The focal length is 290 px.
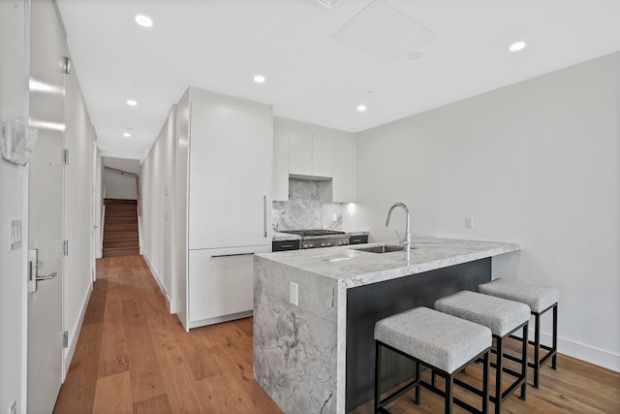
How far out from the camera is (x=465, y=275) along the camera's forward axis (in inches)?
102

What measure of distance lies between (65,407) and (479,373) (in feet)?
9.26

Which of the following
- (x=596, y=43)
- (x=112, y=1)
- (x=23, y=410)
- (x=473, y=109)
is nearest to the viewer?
(x=23, y=410)

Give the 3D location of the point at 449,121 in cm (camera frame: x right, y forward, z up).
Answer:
(160, 338, 98)

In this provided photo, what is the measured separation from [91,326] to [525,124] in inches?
187

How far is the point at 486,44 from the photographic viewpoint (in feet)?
7.06

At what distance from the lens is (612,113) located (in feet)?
7.51

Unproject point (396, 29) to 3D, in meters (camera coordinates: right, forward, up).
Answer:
(0.58, 1.97, 1.19)

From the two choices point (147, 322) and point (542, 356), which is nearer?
point (542, 356)

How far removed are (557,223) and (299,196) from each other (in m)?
3.08

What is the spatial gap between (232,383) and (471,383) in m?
1.70

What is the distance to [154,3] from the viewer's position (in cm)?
175

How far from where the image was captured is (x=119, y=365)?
233 centimetres

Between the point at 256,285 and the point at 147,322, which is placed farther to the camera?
the point at 147,322

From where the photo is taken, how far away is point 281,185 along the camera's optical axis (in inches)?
156

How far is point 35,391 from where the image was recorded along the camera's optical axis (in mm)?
1382

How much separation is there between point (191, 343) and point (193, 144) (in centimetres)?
190

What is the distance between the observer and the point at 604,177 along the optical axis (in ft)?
7.61

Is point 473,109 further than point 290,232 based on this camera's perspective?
No

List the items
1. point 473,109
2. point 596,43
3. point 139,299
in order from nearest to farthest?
point 596,43 < point 473,109 < point 139,299

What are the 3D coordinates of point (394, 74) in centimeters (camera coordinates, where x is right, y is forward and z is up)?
(76, 265, 119)

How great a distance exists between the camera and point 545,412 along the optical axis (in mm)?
1814

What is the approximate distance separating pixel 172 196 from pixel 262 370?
2.43 metres
